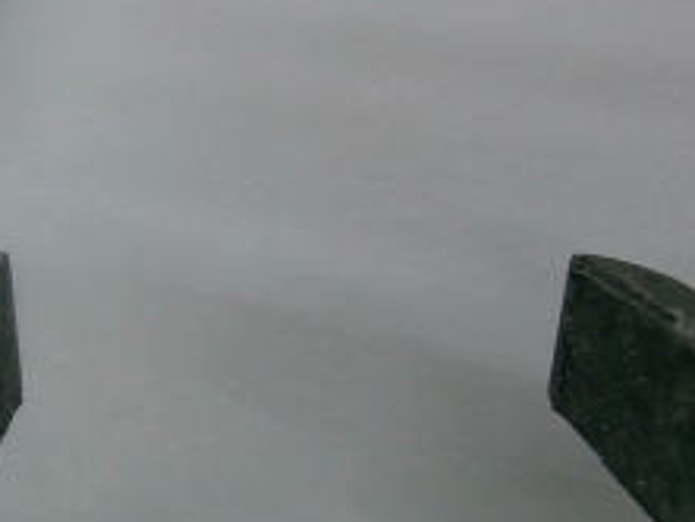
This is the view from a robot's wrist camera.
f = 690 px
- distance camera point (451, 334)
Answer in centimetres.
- approximately 12.7 centimetres
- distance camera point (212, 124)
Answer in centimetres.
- approximately 15.0 centimetres
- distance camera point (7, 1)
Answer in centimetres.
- approximately 17.2 centimetres
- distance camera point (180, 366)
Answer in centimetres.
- approximately 12.7 centimetres
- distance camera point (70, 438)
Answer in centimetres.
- approximately 12.1 centimetres
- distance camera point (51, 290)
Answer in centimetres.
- approximately 13.5 centimetres
